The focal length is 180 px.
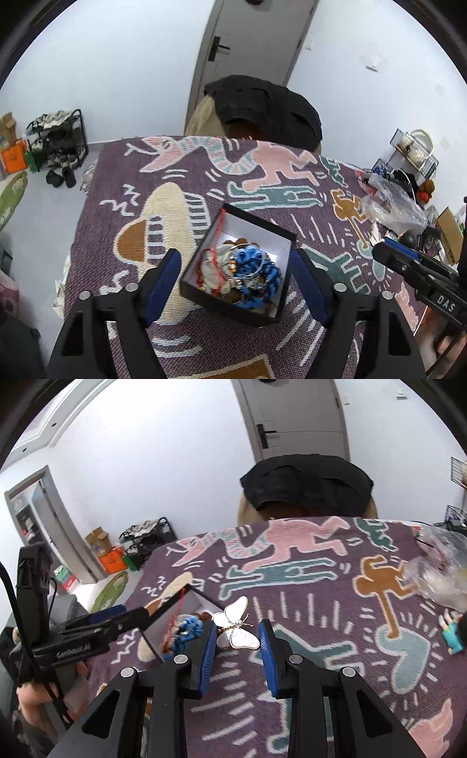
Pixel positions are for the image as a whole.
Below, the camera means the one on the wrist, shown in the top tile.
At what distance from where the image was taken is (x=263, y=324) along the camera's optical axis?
160 millimetres

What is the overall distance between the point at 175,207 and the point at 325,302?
0.806 ft

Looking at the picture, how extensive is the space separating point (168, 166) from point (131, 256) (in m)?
0.197

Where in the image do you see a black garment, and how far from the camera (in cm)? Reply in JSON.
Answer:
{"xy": [263, 110], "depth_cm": 55.4}

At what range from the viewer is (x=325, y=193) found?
0.418 metres

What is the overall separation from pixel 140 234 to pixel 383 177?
0.735 metres

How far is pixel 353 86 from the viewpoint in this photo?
804 mm

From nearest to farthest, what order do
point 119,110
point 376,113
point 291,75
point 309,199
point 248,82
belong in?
point 309,199
point 248,82
point 376,113
point 119,110
point 291,75

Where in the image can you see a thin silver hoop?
[248, 258]

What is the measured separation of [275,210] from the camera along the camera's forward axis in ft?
1.065

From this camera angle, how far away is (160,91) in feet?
3.926

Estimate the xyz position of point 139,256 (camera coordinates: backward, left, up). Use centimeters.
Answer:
(-20.0, 12.2, -6.8)

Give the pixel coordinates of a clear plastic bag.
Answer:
(391,207)

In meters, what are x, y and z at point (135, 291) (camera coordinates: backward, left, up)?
(-0.069, 0.047, -0.043)

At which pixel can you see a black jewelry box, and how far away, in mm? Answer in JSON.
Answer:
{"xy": [248, 313], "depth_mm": 145}

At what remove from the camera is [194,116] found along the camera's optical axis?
591 mm

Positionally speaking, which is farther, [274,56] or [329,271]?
[274,56]

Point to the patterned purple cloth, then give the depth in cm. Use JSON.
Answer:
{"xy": [186, 210], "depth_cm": 27.2}

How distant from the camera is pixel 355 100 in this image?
83.3 centimetres

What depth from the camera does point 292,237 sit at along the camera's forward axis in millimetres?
218

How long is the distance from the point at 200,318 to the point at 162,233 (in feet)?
0.412

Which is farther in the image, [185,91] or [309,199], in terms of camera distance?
[185,91]

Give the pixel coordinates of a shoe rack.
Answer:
(55, 143)
